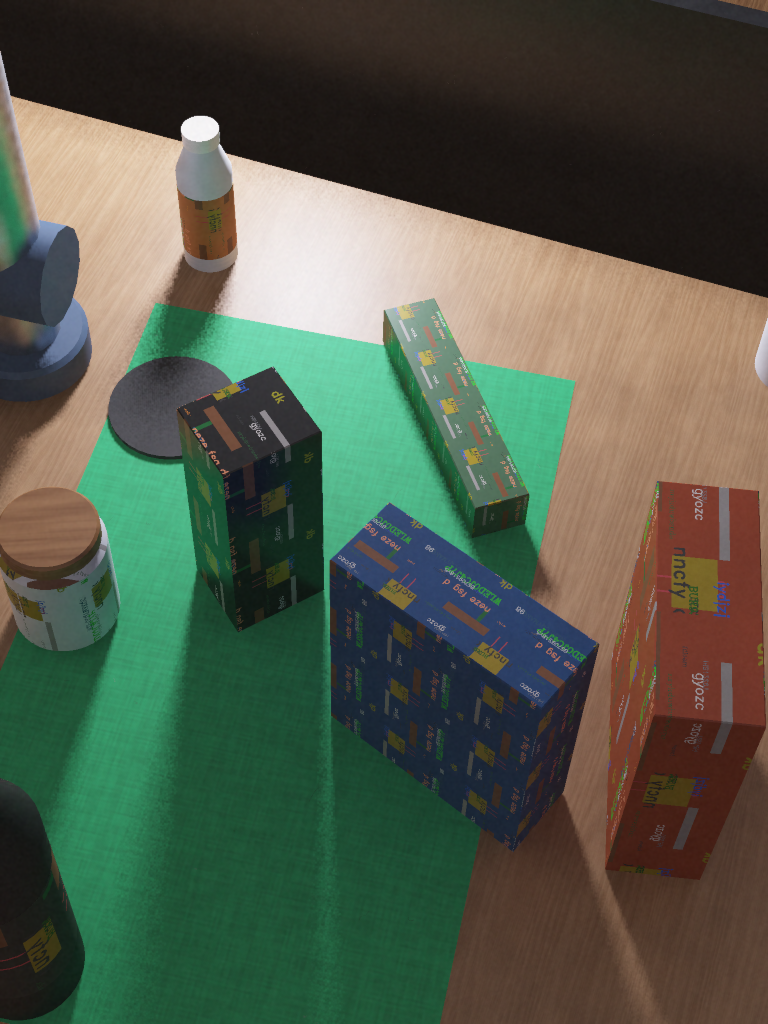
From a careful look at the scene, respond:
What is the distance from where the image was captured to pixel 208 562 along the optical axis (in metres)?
1.19

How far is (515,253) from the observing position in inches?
56.47

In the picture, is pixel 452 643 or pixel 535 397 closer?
pixel 452 643

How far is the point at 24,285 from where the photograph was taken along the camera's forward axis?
1.23 m

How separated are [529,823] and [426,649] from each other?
176mm

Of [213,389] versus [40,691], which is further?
[213,389]

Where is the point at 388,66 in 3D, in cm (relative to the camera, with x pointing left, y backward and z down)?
(-0.4, -148.1, -39.9)

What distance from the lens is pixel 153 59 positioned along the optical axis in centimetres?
157.3

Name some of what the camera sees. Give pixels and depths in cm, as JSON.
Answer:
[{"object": "bottle", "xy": [206, 197], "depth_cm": 134.4}]

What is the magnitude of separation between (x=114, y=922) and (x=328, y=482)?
0.38 metres

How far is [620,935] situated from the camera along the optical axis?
107.6cm

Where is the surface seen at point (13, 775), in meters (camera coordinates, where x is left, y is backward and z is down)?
(0.254, -1.133, 0.181)

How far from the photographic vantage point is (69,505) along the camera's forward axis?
1136mm

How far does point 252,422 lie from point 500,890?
1.144 ft

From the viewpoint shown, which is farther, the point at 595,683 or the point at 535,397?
the point at 535,397

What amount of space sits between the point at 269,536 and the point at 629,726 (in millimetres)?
276

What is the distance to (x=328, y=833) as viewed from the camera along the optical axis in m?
1.11

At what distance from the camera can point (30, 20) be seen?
62.57 inches
